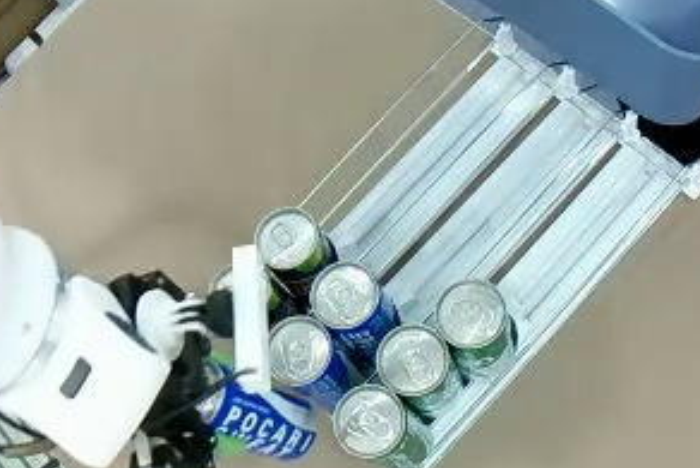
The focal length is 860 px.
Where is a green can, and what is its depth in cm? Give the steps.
Location: (475, 322)
Endpoints: (446, 342), (506, 312)
Apparent span = sqrt((506 - 446)**2 + (342 - 312)**2) = 67 px
Actual span ~ 4.7 cm
Depth = focal length * actual span / apparent span = 860 * 4.7 / 67 = 60.3 cm
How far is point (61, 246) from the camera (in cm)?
84.2
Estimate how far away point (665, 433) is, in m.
0.70
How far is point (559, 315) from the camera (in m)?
0.74
